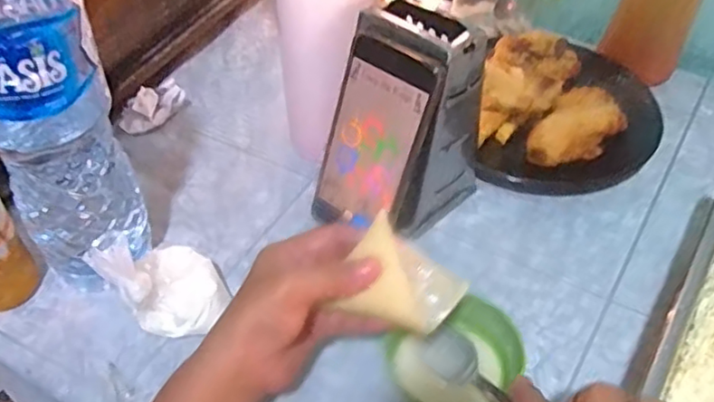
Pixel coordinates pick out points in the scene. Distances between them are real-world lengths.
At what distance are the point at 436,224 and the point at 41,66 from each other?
33.2 centimetres

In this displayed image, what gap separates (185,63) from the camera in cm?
70.0

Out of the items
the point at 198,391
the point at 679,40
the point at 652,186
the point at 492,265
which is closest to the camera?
the point at 198,391

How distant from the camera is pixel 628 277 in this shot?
51.1 cm

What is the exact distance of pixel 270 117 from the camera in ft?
2.145

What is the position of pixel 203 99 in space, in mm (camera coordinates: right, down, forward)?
(-165, -106, 668)

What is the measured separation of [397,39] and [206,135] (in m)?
0.243

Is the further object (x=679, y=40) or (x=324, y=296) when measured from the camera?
(x=679, y=40)

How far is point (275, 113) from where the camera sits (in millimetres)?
659

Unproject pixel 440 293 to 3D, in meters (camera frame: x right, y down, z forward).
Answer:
(0.050, 0.058, 0.388)

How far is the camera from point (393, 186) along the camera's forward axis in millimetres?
493

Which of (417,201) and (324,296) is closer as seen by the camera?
(324,296)

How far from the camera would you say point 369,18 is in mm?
477

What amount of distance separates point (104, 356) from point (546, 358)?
33.1 centimetres

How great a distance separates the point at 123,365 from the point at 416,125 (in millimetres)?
282

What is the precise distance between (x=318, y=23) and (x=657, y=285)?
1.086 ft

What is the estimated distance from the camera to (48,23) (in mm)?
343

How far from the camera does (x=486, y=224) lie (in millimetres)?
553

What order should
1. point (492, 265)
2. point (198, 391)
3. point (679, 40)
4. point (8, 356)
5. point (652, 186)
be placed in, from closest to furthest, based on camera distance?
point (198, 391)
point (8, 356)
point (492, 265)
point (652, 186)
point (679, 40)

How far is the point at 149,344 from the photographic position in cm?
46.2

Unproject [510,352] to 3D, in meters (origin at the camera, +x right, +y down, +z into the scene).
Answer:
(0.104, 0.105, 0.429)

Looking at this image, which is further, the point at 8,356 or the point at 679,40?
the point at 679,40

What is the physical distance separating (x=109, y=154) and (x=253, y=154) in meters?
0.197
